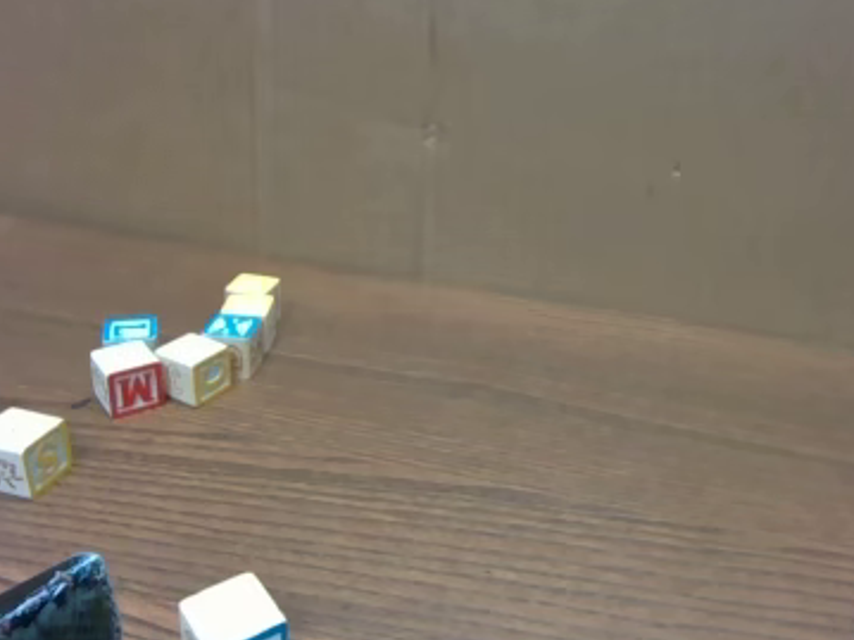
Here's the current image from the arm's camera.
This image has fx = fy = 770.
- Someone ordered these by distance from the lens, farthest first: the yellow-faced cube located at x=196, y=358, then the small cube located at x=234, y=624. Is that correct or wrong?
- Correct
- Which side of the gripper, right or left, faces away from the yellow-faced cube located at x=196, y=358 in the camera image?
- Right
- Would an arrow drawn from the gripper pointing away from the red-and-white block located at x=127, y=365 aim to the right or left?
- Right
